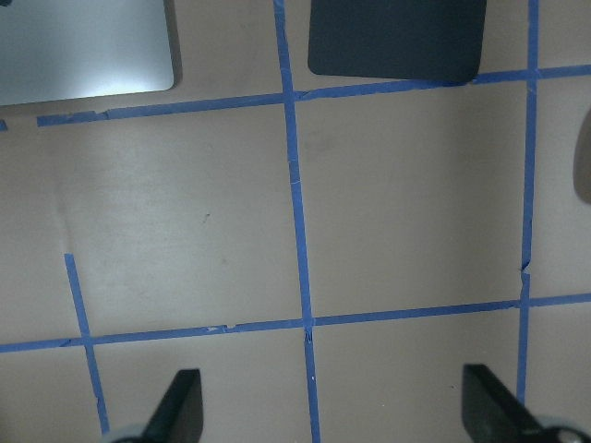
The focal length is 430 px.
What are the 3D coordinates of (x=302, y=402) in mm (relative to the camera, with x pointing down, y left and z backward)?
(214, -1, -496)

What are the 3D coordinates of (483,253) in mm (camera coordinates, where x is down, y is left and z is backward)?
(37, -195, -457)

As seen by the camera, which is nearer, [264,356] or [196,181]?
[196,181]

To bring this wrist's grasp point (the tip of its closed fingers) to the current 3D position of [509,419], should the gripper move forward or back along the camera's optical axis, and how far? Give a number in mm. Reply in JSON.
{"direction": "back", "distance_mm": 47}

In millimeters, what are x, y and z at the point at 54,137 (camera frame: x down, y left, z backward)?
(-81, 247, -425)

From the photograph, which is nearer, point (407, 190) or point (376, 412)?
point (407, 190)

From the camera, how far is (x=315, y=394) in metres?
0.494

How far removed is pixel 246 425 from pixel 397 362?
192mm

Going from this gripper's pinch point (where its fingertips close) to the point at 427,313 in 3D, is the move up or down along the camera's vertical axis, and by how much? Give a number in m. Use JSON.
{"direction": "down", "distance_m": 0.045}

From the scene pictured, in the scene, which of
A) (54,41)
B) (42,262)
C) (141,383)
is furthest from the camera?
(141,383)

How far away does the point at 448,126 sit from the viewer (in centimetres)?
42.7

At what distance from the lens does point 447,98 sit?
1.382 feet

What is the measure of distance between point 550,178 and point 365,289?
0.224m

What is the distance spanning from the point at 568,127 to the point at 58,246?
21.25 inches

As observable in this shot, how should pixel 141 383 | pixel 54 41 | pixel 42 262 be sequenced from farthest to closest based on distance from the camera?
pixel 141 383, pixel 42 262, pixel 54 41

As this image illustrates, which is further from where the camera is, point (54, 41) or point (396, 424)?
point (396, 424)

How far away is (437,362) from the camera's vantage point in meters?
0.486

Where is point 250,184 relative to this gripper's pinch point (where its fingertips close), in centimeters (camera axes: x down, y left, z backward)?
(-9.5, 6.3, -27.8)

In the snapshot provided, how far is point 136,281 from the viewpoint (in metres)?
0.460

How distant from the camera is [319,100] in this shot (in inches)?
16.54

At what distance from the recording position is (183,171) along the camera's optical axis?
0.434 m

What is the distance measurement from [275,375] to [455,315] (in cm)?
21.3

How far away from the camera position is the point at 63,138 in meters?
0.425

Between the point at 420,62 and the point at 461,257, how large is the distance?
0.207 m

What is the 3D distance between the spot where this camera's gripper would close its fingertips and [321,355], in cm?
33.7

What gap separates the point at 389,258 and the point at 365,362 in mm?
125

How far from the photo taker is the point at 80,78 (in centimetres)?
40.7
